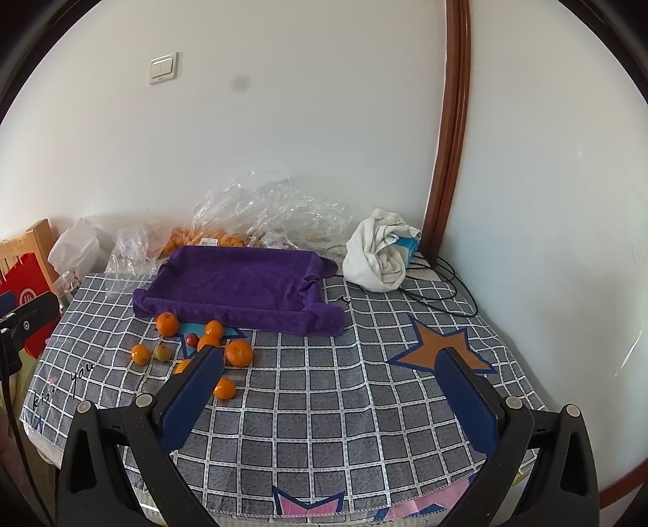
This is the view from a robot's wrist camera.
Prompt: When you look at this photo, can you tell me which of the two, the white cloth near 381,259 or the surface at 235,309, is positioned farther away from the camera that took it? Answer in a sentence.
Response: Of the white cloth near 381,259 and the surface at 235,309, the camera is farther from the white cloth near 381,259.

Prompt: From the purple towel tray near 239,285, how far is the surface at 235,309? No need to be exact. Answer in a sentence.
Response: The straight-line distance between the purple towel tray near 239,285 and the surface at 235,309 is 0.11 m.

Prompt: I'm trying to figure out how much farther back the surface at 333,105 is than the surface at 169,280. Any idea? No need to be exact. Answer in a sentence.
Response: Depth-wise, the surface at 333,105 exceeds the surface at 169,280 by 0.07 m.

Prompt: In three-dimensional space, how far apart are the surface at 220,334 and the white cloth near 381,259? No need to be exact. Answer in a sentence.
Response: The direct distance between the surface at 220,334 and the white cloth near 381,259 works out to 0.34 m.

Prompt: distance camera the purple towel tray near 239,285
No need to be exact. Answer in a sentence.
Response: The camera sees the purple towel tray near 239,285 at a depth of 0.49 m.

Prompt: From this vantage point, how far off is the surface at 484,298? No need to be exact. Answer in a sentence.
Response: Measured from the camera, the surface at 484,298 is 0.53 m away.

